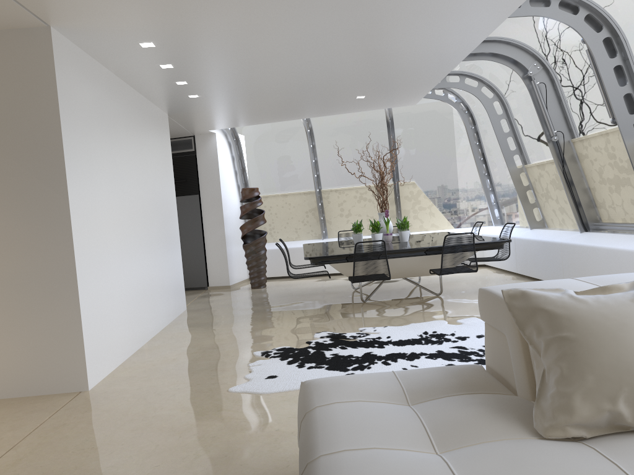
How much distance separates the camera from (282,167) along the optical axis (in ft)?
36.2

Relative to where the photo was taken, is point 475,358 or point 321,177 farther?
point 321,177

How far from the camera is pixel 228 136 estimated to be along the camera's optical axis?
10586 mm

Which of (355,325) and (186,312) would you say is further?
(186,312)

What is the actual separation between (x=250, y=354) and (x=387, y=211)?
3454 millimetres

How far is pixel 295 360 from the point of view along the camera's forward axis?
15.6 ft

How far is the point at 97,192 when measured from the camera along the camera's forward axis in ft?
16.4

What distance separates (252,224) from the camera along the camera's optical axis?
32.0ft

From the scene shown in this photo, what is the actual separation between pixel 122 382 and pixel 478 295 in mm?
3202

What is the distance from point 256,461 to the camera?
287cm

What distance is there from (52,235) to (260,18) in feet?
7.95

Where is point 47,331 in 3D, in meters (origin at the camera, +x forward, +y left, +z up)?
(4.39, 2.15, -0.75)

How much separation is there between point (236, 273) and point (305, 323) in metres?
4.53

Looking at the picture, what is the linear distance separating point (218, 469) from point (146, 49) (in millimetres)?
3823

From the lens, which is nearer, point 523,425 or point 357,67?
point 523,425

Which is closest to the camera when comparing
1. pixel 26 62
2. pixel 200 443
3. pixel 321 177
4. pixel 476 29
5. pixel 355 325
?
pixel 200 443

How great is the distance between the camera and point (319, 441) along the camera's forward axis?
6.28ft

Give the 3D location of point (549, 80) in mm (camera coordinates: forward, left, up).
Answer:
(6910, -2926, 1983)

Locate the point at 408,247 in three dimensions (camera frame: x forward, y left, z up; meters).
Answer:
(6.72, -1.12, -0.12)

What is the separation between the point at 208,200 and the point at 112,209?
4938 mm

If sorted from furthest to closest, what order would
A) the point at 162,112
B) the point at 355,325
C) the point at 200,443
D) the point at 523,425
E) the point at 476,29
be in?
1. the point at 162,112
2. the point at 355,325
3. the point at 476,29
4. the point at 200,443
5. the point at 523,425

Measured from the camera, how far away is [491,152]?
982cm

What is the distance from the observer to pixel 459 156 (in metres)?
10.3
